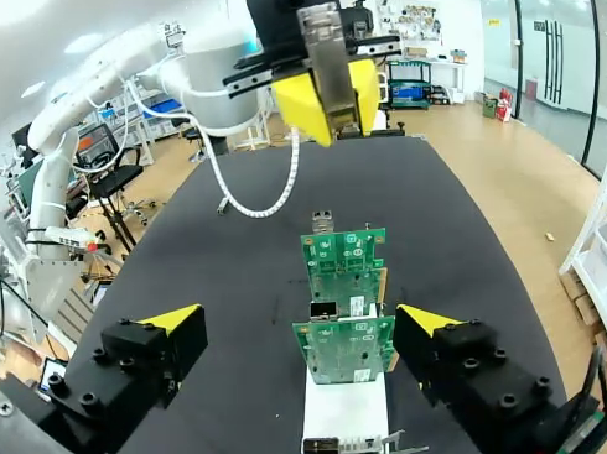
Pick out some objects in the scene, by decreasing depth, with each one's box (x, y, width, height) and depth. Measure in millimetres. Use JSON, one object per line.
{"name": "black office chair", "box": [77, 124, 79, 127], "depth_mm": 1471}
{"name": "green circuit board", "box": [301, 229, 85, 88], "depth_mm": 213}
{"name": "green circuit board", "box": [292, 317, 106, 68], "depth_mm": 154}

